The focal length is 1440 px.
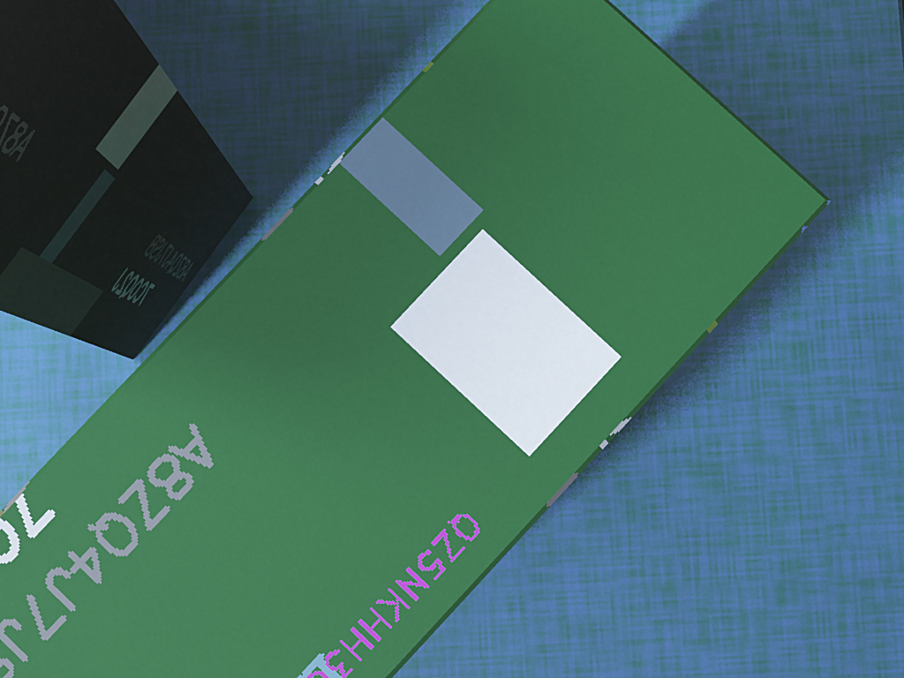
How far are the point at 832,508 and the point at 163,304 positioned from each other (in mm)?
211

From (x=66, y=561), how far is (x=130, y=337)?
0.205 metres

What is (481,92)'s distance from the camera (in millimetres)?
229

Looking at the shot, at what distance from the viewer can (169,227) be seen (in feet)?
1.263

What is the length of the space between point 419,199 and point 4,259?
10.9 cm

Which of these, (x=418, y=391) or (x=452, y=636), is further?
(x=452, y=636)

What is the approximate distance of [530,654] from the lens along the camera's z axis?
1.420 feet

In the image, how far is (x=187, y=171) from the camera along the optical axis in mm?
367

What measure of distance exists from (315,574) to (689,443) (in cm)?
23.7

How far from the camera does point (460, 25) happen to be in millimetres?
451

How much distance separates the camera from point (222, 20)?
451 millimetres

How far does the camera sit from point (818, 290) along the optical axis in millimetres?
443

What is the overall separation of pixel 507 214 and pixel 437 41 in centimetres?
23.6

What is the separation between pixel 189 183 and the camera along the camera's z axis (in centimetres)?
37.5

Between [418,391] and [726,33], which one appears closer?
[418,391]

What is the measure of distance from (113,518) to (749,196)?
0.111 meters

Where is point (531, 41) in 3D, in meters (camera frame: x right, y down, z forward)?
(0.013, -0.047, 0.230)

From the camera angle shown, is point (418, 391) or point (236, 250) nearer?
point (418, 391)

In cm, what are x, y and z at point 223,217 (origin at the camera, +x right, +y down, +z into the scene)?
(-6.8, -3.6, 42.9)

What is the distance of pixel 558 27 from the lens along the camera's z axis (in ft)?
0.754

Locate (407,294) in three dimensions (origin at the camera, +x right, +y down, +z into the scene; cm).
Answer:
(-0.7, -0.7, 22.6)
